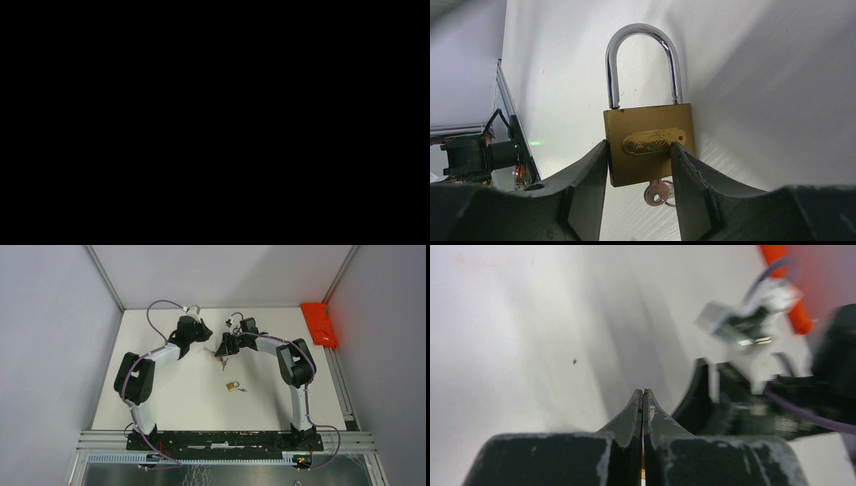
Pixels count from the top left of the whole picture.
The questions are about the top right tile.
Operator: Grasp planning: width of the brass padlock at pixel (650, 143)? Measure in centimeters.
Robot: about 5.5 cm
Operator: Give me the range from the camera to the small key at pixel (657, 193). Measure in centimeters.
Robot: about 16.8 cm
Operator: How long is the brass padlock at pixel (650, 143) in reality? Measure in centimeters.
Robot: about 11.5 cm
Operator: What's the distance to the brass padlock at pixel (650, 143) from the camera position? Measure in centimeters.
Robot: about 15.2 cm
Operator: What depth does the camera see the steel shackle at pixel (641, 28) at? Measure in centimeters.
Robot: about 16.3 cm
